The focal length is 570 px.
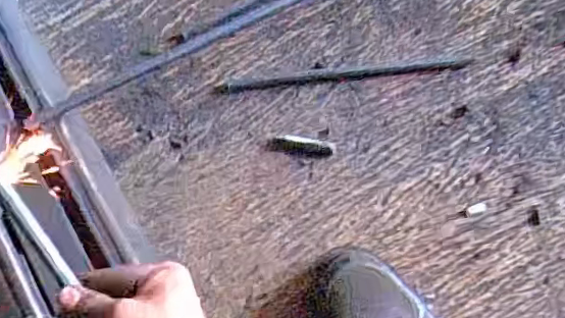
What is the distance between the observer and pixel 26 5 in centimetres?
67.2

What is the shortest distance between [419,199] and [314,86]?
17.0 cm

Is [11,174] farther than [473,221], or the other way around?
[473,221]

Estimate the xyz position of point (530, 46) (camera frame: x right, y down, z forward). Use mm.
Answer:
(282, -128, 649)

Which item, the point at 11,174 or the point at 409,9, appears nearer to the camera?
the point at 11,174

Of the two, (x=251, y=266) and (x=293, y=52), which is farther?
(x=293, y=52)

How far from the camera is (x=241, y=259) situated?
594 millimetres

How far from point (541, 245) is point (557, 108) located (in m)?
0.15

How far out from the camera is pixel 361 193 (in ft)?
2.00

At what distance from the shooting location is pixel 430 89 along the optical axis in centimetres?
63.8

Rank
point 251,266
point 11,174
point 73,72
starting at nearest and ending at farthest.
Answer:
point 11,174
point 251,266
point 73,72

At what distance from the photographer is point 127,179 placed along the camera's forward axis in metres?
0.62

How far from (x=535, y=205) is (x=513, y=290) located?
0.09 m

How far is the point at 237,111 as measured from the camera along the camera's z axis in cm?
63.6

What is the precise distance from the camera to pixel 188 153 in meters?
0.62

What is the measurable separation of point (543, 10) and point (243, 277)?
454 millimetres

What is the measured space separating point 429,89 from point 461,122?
0.167 feet

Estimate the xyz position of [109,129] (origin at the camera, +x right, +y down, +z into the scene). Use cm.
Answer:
(-19.0, -3.2, 62.9)

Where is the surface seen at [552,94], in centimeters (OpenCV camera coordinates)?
(29.9, -7.2, 63.3)

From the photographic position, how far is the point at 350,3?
66.7 centimetres

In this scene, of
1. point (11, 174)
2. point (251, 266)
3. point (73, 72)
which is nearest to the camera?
point (11, 174)

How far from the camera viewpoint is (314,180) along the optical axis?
612 millimetres

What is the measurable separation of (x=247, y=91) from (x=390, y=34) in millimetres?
178
